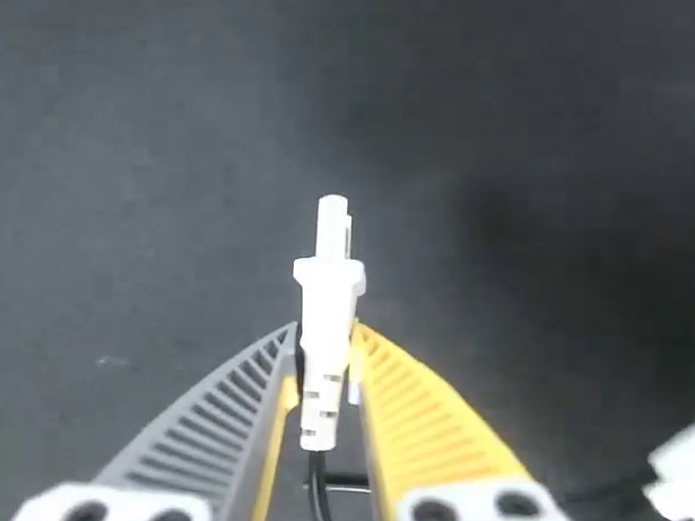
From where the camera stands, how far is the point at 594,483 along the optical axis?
19.1 cm

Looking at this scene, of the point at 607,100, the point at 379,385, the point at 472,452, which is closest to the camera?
the point at 472,452

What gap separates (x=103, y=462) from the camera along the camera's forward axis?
210mm

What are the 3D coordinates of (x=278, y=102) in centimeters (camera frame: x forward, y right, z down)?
(16.3, -2.2, -5.1)

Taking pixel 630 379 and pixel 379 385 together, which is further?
pixel 630 379

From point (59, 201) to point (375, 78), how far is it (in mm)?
118

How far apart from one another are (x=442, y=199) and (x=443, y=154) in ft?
0.05

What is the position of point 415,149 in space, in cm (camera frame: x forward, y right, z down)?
(16.3, 2.2, -3.5)

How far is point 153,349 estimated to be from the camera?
0.633 feet

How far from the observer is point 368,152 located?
165mm

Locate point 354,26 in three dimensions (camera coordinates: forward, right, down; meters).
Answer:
(0.154, 0.002, -0.070)

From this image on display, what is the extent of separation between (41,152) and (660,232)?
0.677ft

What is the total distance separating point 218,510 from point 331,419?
0.174 feet

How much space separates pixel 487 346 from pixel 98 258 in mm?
142

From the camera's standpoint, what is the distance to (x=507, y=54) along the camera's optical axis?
0.15 metres

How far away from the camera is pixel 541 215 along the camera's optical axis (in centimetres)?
16.6

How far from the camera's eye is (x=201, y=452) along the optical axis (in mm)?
86

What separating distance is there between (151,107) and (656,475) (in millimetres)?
218

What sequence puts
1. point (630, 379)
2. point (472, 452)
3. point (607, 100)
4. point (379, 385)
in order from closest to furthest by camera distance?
point (472, 452) < point (379, 385) < point (607, 100) < point (630, 379)

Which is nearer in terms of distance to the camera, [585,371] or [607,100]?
[607,100]

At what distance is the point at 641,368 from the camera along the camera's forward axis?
17.8 cm

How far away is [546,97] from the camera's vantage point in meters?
0.16
